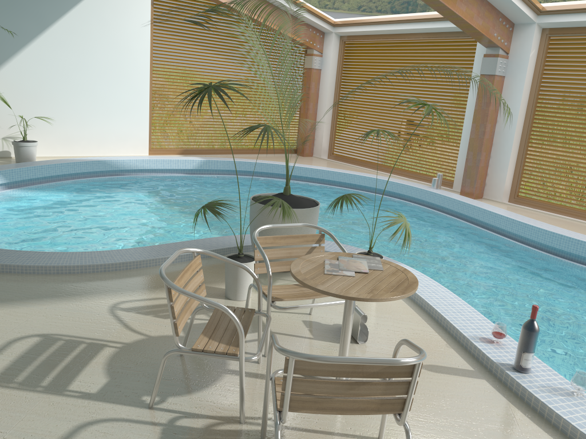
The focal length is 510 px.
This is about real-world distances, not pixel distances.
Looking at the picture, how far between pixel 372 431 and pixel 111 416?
1.32 m

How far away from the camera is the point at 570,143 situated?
28.0 ft

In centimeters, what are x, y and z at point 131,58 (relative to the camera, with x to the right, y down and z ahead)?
(-322, -322, 1013)

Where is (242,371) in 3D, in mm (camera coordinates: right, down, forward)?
(-247, 753, 2507)

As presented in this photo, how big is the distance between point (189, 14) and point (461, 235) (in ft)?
24.9

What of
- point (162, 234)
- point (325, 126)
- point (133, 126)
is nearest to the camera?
point (162, 234)

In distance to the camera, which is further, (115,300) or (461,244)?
(461,244)

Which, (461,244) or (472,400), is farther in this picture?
(461,244)

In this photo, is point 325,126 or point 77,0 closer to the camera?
point 77,0

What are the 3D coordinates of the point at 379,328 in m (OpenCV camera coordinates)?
(0.64, 0.81, 3.77)

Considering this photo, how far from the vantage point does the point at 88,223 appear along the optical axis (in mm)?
6623

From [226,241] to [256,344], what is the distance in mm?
2017

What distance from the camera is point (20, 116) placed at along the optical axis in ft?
28.6

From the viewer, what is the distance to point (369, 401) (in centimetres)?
204

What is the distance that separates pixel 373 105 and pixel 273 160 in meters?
2.72

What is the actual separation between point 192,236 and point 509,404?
439cm

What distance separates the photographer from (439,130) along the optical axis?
10.6 metres

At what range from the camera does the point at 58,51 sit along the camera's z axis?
931 cm

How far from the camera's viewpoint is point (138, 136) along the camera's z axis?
34.8 feet

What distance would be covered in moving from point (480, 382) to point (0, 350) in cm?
294

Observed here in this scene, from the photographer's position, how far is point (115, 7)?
9712mm

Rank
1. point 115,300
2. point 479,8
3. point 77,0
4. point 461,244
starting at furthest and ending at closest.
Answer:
point 77,0
point 479,8
point 461,244
point 115,300

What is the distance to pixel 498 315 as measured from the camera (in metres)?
4.85
